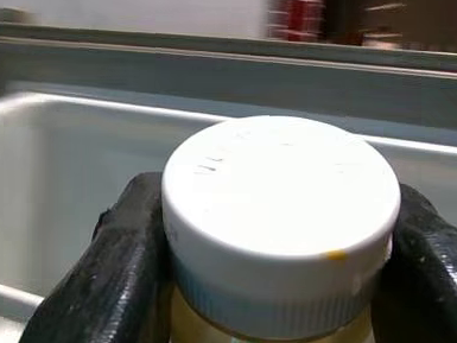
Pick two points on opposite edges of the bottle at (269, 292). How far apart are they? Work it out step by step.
Physical size: about 3.0 cm
Endpoints: (173, 292), (370, 292)
Size in the image = 370 - 173 = 197 px
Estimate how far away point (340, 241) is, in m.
0.063
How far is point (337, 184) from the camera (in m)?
0.073
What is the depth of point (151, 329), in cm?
6.4
